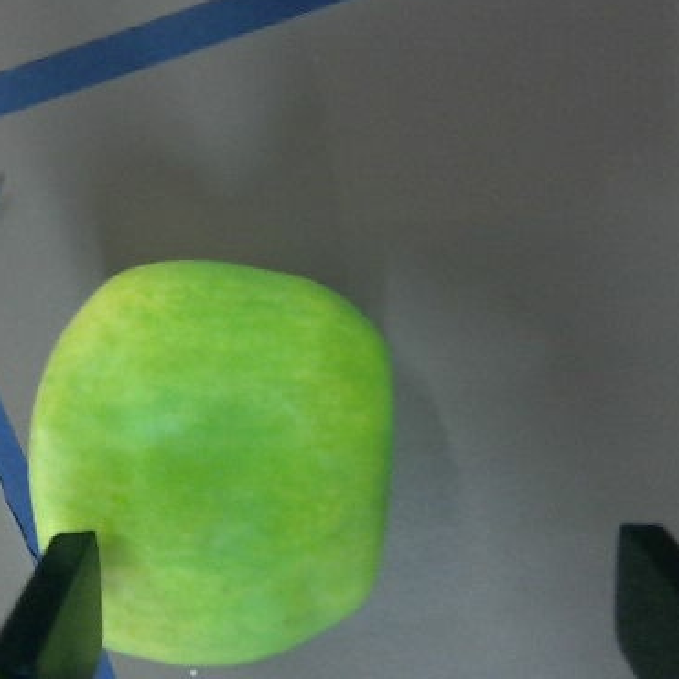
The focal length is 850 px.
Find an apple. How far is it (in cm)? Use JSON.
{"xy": [211, 431], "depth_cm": 15.0}
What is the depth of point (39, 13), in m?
0.20
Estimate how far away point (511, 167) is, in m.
0.20
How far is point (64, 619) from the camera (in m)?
0.12
